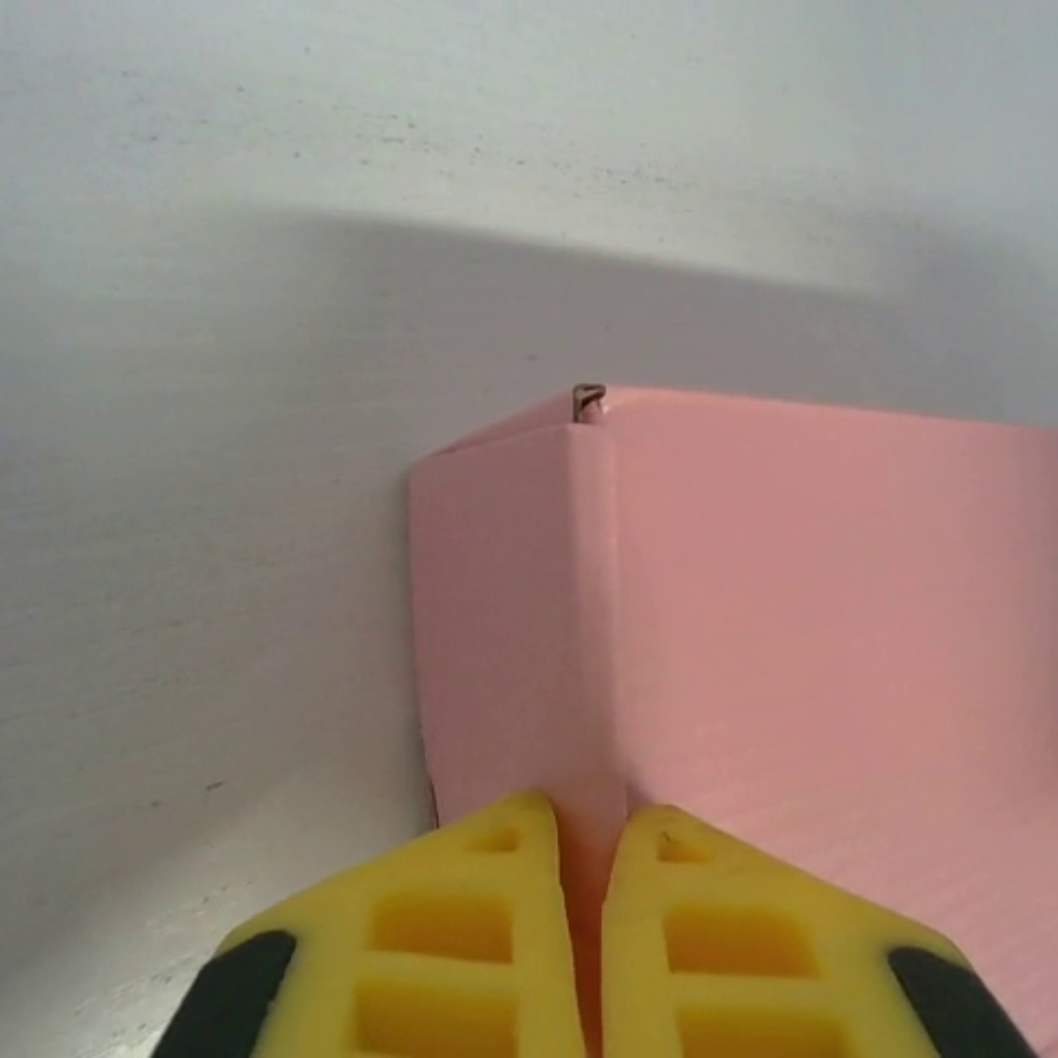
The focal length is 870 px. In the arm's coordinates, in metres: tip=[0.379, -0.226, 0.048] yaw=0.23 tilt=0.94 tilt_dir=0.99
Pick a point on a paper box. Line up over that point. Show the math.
Paper box: pixel (845, 662)
Going straight down, the gripper lands at: (469, 813)
Error right in the image ≈ 0.039 m
Error up in the image ≈ 0.020 m
Image right, in the arm's axes = (cos(yaw), sin(yaw)) = (cos(0.23), sin(0.23)) = (0.974, 0.228)
Image up, in the arm's axes = (-sin(yaw), cos(yaw)) = (-0.228, 0.974)
Move = error right × image right + error up × image up = 0.039 × (0.974, 0.228) + 0.020 × (-0.228, 0.974) = (0.033, 0.028) m
Goal = tip + move = (0.379, -0.226) + (0.033, 0.028) = (0.412, -0.198) m
Distance to move = √(0.033² + 0.028²) = 0.043 m
Lined up before the move (within 0.02 m)? 0.043 ≥ 0.02, so no
